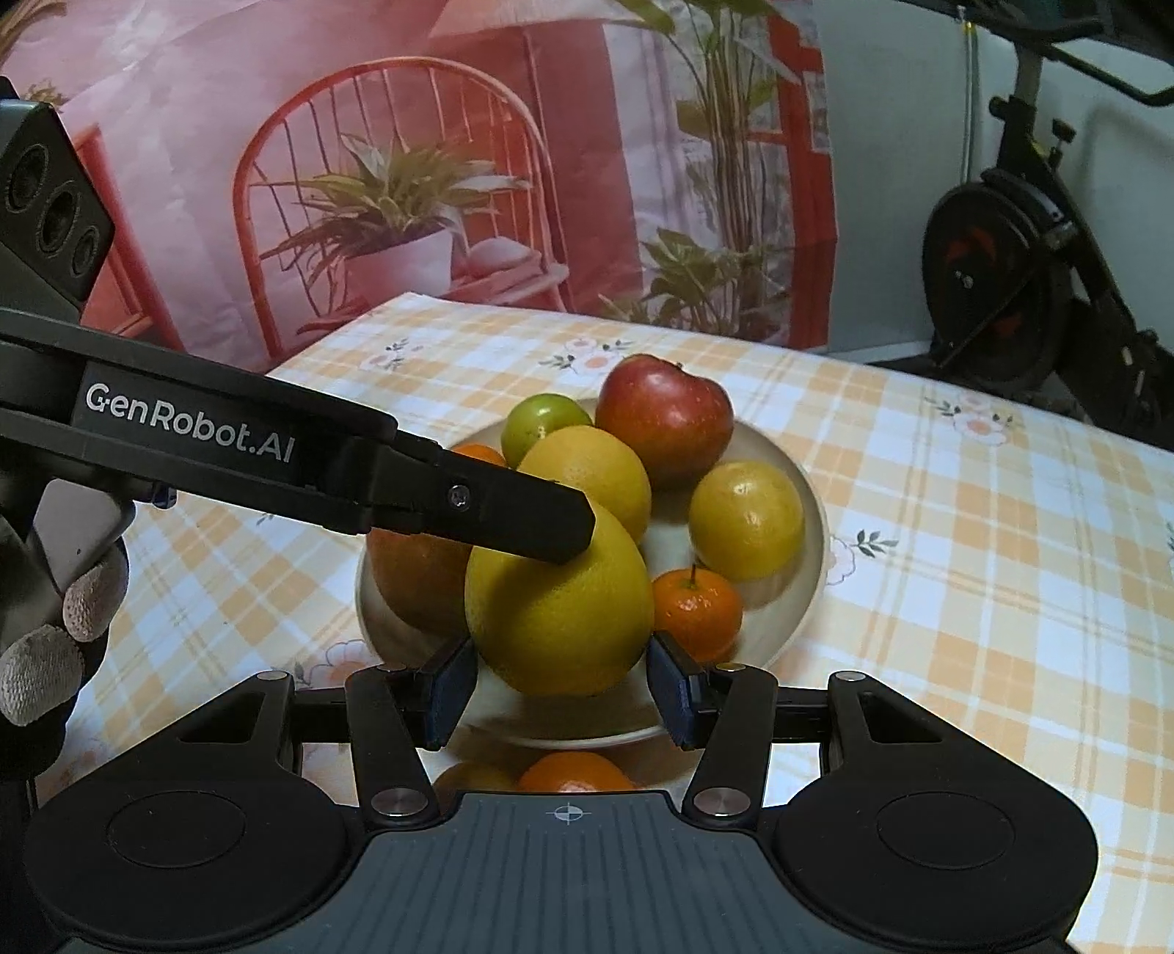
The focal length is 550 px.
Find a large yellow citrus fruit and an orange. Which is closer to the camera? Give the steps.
Large yellow citrus fruit: at (556, 630), depth ~ 12.8 cm
Orange: at (698, 604), depth ~ 17.6 cm
Compare the depths: 12.8 < 17.6
Answer: large yellow citrus fruit
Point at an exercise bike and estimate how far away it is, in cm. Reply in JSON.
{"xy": [1012, 329], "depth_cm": 81.2}
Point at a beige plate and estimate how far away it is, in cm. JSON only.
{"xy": [621, 717], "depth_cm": 17.5}
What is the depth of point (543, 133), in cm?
58.2
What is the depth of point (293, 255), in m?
0.574
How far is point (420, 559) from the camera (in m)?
0.192
